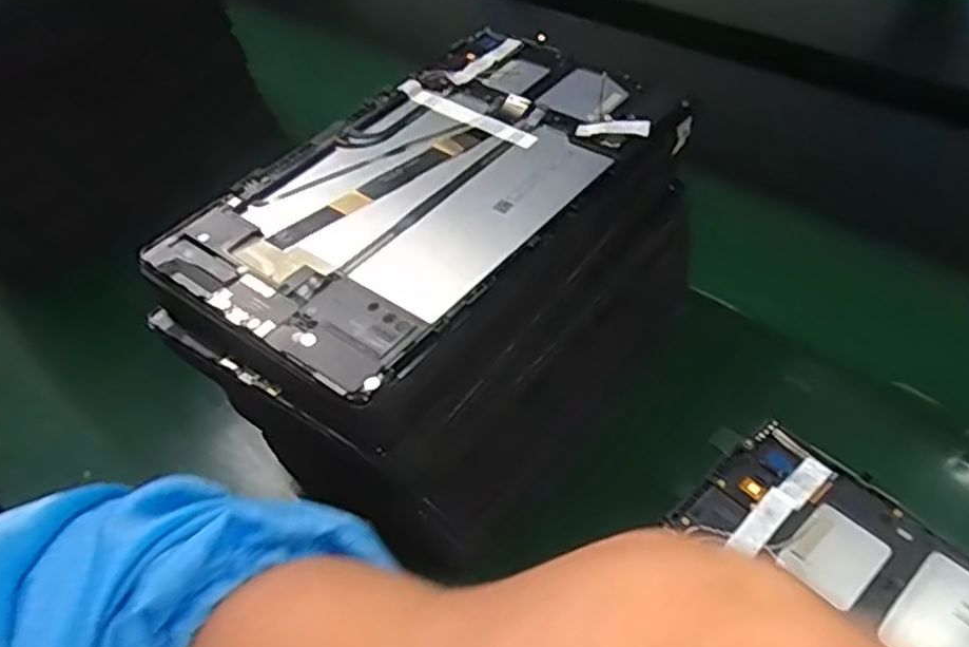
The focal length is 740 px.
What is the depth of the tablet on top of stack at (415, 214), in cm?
34.9
